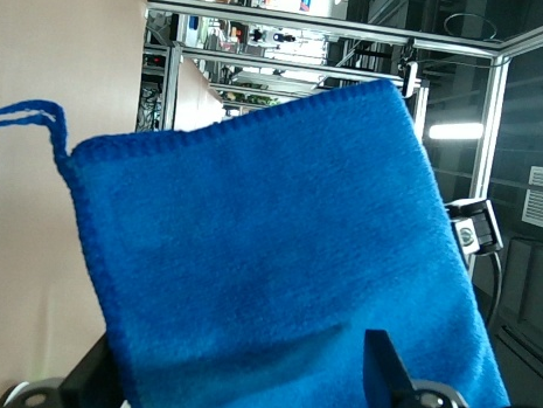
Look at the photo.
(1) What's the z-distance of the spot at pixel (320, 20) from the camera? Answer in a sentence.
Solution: It's roughly 140.7 cm from the lens.
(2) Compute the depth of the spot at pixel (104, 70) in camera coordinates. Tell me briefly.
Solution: Somewhere near 114.6 cm.
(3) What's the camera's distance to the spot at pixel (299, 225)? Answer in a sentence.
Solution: The spot at pixel (299, 225) sits about 17.2 cm away.
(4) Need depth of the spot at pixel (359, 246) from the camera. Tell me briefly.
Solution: Looks like 17.5 cm.
